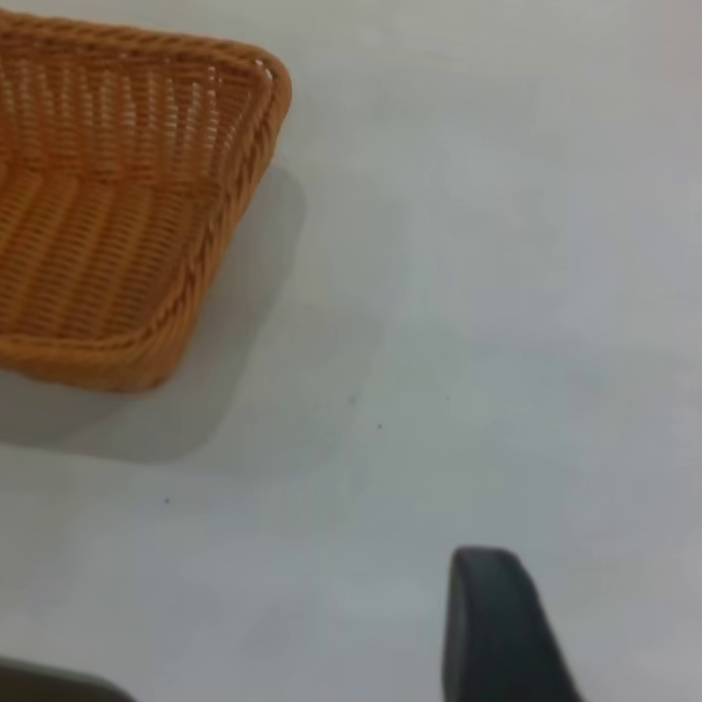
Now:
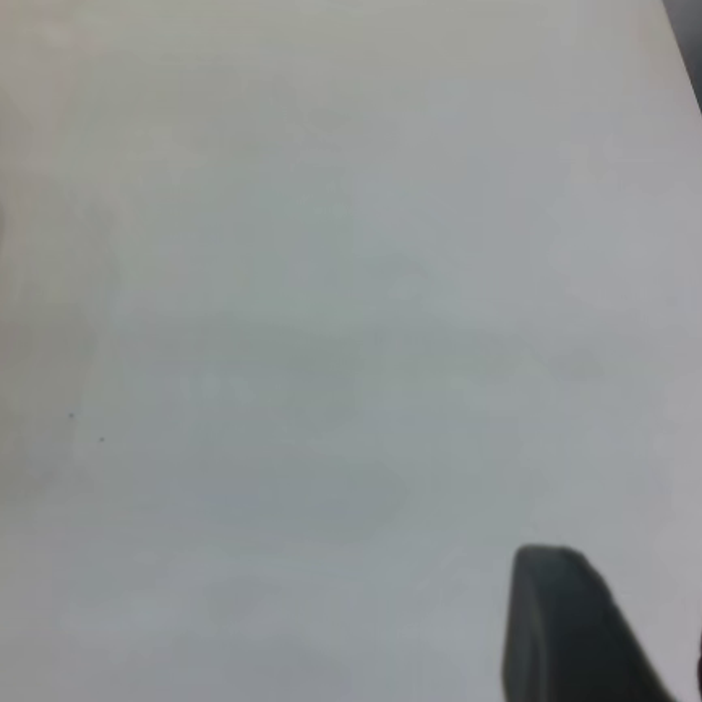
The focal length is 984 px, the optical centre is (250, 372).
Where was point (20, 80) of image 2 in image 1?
[334, 77]
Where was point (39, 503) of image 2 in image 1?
[318, 478]
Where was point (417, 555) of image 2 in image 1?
[699, 591]
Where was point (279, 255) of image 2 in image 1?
[577, 268]
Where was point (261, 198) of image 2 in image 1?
[564, 209]
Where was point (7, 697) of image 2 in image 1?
[274, 653]
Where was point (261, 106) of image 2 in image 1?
[572, 116]
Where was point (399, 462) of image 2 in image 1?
[688, 494]
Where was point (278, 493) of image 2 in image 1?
[554, 506]
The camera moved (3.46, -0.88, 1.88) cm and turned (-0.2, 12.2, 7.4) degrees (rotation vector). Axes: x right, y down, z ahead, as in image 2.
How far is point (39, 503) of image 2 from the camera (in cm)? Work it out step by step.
In image 1: (318, 478)
Lens distortion: small
With the camera's turn undone = (318, 478) rotated by (0.2, -12.2, -7.4) degrees = (121, 479)
Disparity in x = 121 − 39 = 82 px
Pixels from centre = 121 − 250 = -129 px
Depth = (focal length × move right − pixels from centre × move ahead) ÷ disparity = (984 × 3.46 − (-129) × 1.88) ÷ 82 = (3404.64 − (-242.52)) ÷ 82 = 3647.16 ÷ 82 = 44.5 cm
